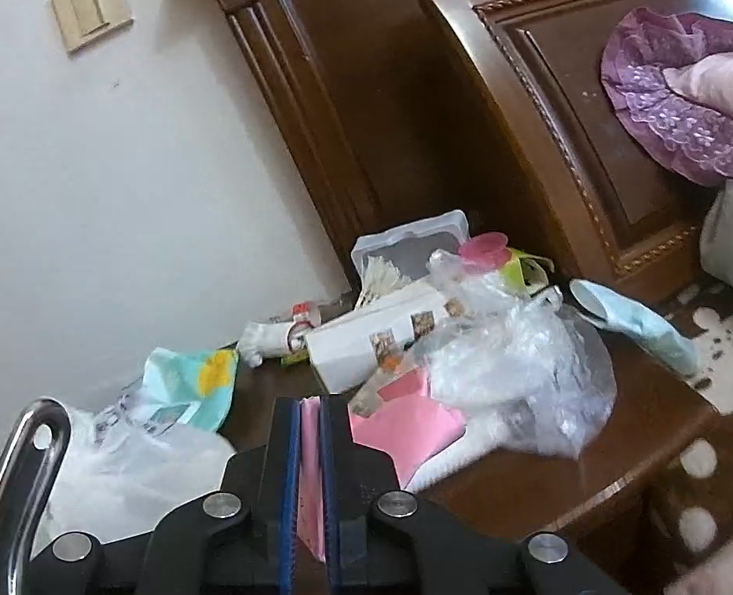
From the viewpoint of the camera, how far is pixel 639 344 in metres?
0.290

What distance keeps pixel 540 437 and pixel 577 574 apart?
0.204m

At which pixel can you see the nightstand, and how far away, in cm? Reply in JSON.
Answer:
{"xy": [588, 489], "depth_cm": 21.7}

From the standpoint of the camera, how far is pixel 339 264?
566 mm

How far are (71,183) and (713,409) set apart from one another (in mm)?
636

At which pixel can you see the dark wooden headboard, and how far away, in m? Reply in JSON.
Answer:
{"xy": [470, 18], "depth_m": 0.379}

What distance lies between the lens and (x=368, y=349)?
0.378 metres

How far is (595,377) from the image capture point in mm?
263

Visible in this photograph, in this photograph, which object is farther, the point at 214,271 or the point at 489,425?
the point at 214,271

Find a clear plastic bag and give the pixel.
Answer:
(525,379)

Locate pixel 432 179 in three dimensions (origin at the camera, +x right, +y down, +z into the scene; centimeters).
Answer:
(7.5, -13.0, 52.1)

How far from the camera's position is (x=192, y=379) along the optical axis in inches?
17.50

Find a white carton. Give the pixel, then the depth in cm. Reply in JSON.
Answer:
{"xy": [368, 344], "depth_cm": 37.8}

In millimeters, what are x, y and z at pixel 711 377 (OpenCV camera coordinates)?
(271, 63, 302)

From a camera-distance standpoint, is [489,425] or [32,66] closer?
[489,425]

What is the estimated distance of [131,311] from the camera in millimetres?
546

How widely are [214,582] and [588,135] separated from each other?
42.7 centimetres

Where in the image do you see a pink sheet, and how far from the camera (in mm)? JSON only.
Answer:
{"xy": [412, 426], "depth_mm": 155}

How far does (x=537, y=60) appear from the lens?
0.381m

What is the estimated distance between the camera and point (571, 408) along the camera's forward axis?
24.1 centimetres

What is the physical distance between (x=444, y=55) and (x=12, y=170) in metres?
0.516

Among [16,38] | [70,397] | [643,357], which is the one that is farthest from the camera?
[70,397]
